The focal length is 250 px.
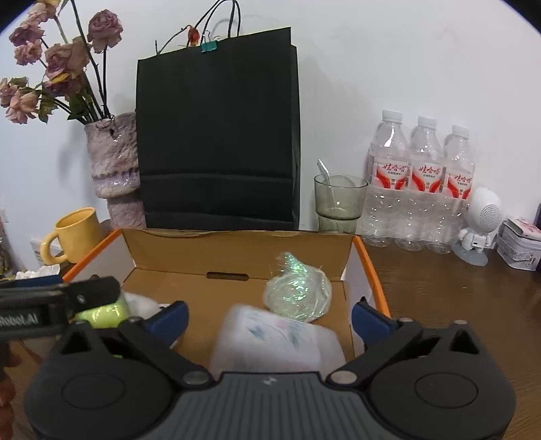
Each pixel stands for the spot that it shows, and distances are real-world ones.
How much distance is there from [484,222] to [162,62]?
583 mm

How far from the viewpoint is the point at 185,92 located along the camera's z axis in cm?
29.8

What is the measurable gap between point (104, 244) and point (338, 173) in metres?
0.387

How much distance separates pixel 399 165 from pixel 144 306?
38.3 cm

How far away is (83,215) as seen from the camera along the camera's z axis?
1.341 feet

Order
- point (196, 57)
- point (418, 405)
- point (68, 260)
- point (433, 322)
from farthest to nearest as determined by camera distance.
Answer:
point (68, 260)
point (196, 57)
point (433, 322)
point (418, 405)

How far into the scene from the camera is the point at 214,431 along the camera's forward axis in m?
0.038

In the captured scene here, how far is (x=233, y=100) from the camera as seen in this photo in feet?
0.947

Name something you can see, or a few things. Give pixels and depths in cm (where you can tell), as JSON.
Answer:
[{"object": "white wipes pack", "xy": [271, 342]}, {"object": "black paper bag", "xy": [216, 142], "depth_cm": 32.1}, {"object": "white figurine", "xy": [480, 223], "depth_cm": 32.5}, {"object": "spoon", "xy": [324, 171], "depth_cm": 41.9}]

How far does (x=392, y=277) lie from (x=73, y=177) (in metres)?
0.823

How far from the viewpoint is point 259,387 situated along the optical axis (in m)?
0.052

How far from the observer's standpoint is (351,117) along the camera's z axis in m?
0.364

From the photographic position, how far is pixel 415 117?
334 mm

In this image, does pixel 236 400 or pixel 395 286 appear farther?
pixel 395 286

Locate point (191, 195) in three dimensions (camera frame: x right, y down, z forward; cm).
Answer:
(-12.4, -7.4, 36.8)

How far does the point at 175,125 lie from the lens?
0.321m

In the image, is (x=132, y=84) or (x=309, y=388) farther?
(x=132, y=84)

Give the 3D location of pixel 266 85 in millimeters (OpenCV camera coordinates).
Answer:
(-7, -194, 267)
